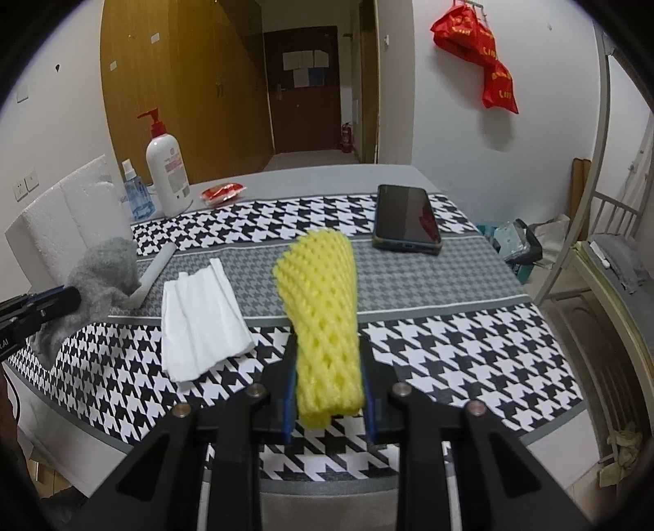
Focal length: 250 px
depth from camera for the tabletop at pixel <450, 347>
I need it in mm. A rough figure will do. 169 mm
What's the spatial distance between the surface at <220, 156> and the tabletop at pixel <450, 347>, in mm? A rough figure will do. 2049 mm
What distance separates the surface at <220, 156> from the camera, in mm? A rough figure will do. 1685 mm
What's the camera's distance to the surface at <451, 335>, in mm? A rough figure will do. 177 mm
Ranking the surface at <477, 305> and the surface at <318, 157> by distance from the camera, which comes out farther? the surface at <318, 157>
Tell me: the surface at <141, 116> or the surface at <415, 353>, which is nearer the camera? the surface at <415, 353>
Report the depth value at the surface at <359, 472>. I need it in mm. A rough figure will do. 110 mm
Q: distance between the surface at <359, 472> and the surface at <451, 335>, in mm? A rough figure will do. 123 mm
